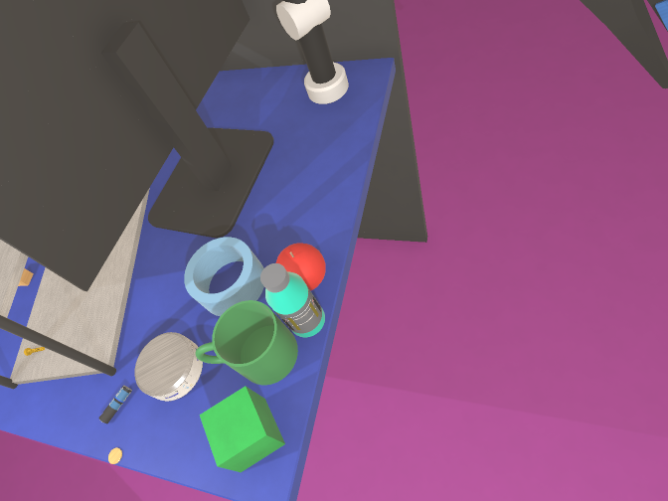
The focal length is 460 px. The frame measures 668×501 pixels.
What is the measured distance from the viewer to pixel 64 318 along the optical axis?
700 millimetres

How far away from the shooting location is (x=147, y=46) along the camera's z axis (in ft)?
1.890

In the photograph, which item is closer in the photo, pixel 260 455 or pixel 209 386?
pixel 260 455

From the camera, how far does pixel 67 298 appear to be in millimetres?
719

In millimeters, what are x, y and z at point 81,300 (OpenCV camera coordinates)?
(-399, 79, 710)

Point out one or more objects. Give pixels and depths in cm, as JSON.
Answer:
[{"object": "can", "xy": [168, 367], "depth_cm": 58.5}, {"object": "monitor", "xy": [61, 117], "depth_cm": 51.1}, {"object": "mug", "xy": [250, 341], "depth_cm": 61.0}, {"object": "block", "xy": [241, 430], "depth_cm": 49.4}]

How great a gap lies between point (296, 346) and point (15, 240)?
342mm

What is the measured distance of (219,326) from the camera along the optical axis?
55.1cm

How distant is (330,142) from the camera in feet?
2.510

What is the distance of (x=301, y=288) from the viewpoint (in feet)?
1.726

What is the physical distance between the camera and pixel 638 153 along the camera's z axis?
4.417 feet

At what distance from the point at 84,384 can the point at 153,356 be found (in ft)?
0.446

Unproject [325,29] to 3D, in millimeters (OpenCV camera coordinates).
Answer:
(-16, -389, 811)

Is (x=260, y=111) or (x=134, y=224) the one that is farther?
(x=260, y=111)

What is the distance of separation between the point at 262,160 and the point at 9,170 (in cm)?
38.0

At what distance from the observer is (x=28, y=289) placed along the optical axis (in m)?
0.767

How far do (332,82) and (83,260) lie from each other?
1.596 feet
